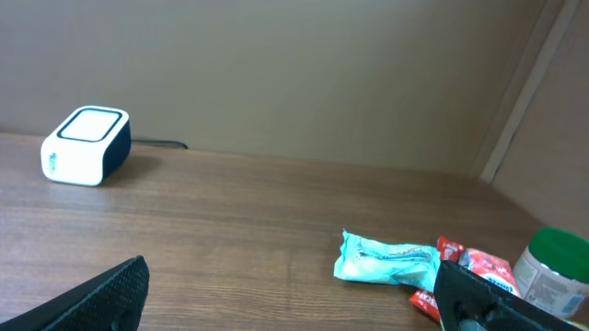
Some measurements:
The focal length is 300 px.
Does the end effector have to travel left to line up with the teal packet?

No

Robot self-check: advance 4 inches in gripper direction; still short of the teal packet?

Yes

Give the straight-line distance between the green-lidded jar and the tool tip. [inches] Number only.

15.0

